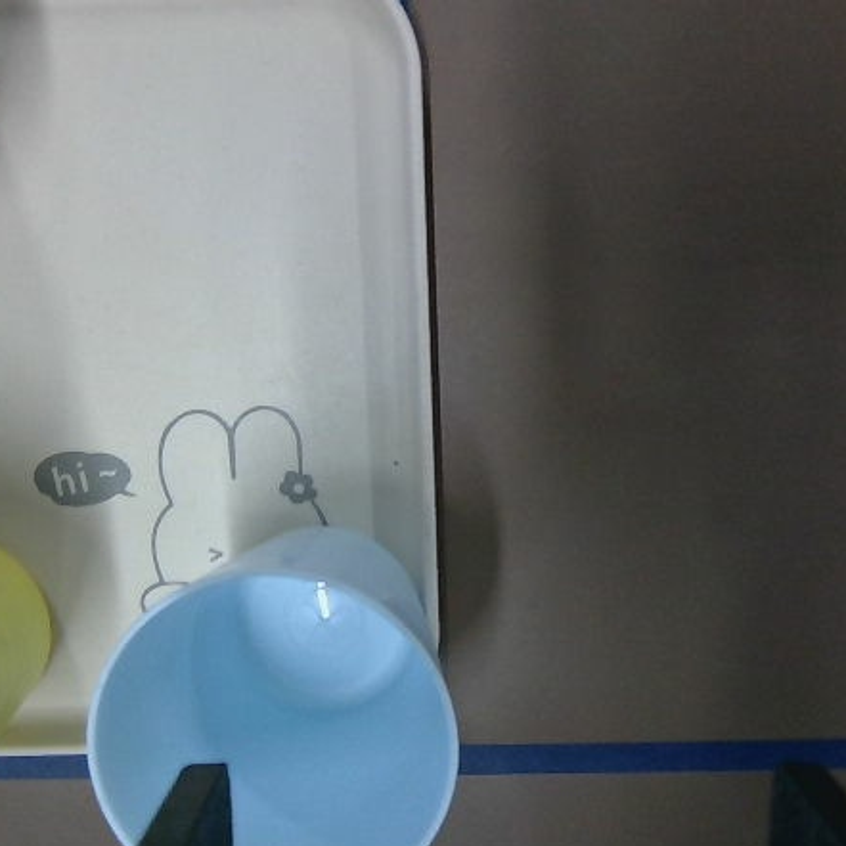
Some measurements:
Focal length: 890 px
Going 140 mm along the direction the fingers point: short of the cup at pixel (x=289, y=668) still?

Nope.

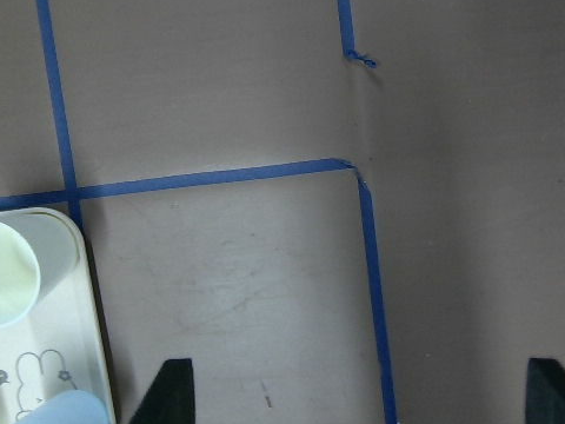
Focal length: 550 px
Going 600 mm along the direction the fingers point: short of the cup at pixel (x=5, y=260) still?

Nope.

